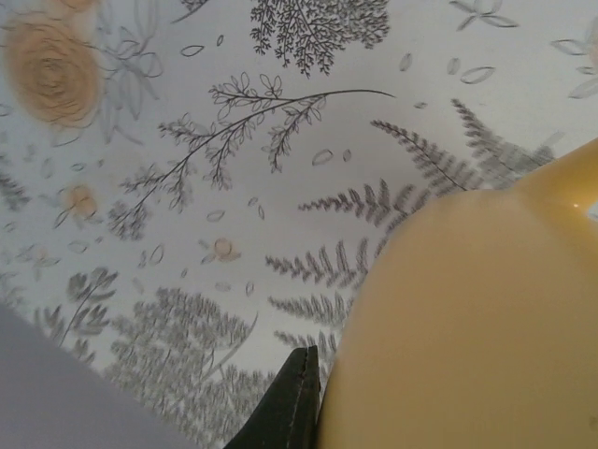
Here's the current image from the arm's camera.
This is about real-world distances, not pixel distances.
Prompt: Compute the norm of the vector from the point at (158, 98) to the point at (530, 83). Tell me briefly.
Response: About 5.2 inches, straight-line.

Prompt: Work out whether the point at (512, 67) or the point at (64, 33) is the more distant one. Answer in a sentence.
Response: It's the point at (64, 33).

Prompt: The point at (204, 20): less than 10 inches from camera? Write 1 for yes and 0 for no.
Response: 1

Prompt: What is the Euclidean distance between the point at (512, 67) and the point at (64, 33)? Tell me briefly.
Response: Close to 6.3 inches.

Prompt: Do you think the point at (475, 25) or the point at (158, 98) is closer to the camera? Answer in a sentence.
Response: It looks like the point at (475, 25) is nearer.

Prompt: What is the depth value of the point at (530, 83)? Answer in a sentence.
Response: The camera is 4.9 inches from the point at (530, 83).

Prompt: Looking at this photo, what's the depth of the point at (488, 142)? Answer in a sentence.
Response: The point at (488, 142) sits about 5.3 inches away.

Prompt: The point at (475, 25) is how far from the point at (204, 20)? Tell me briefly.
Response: About 3.6 inches apart.

